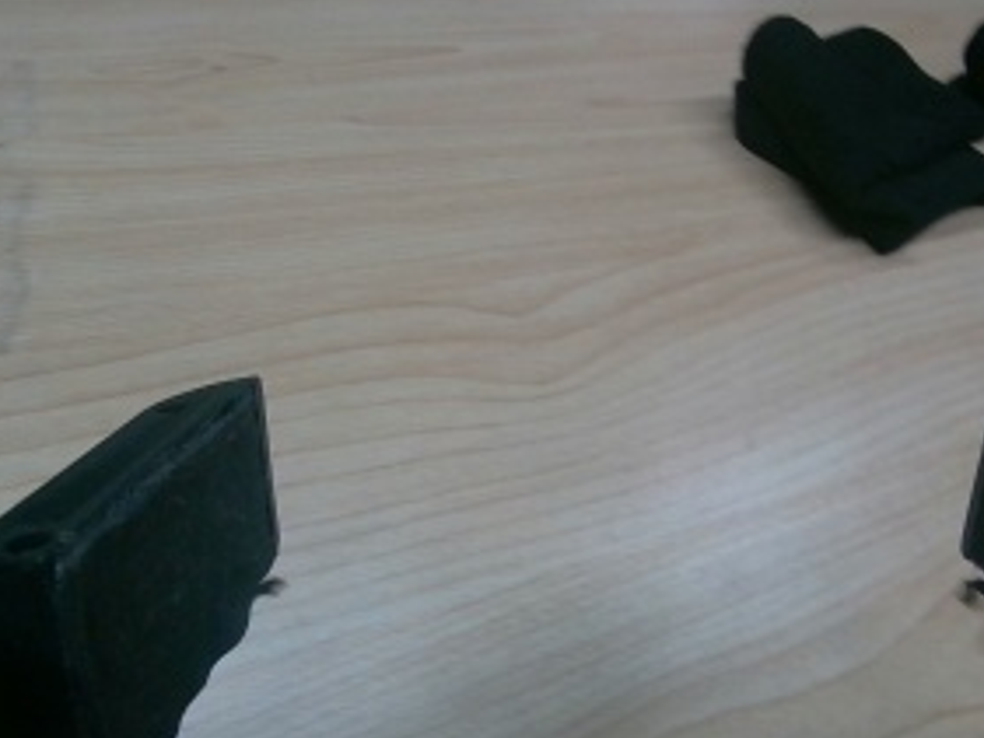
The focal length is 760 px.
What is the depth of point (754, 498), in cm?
16.8
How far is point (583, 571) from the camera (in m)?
0.15
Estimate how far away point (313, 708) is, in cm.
12.6
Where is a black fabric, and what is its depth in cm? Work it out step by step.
Location: (852, 120)
Edges: (753, 34), (958, 209)
Apparent size = √((958 − 753)² + (209 − 34)²) = 270 px
Real size ≈ 9.3 cm
Depth = focal length × real size ÷ apparent size = 760 × 9.3 ÷ 270 = 26.2 cm
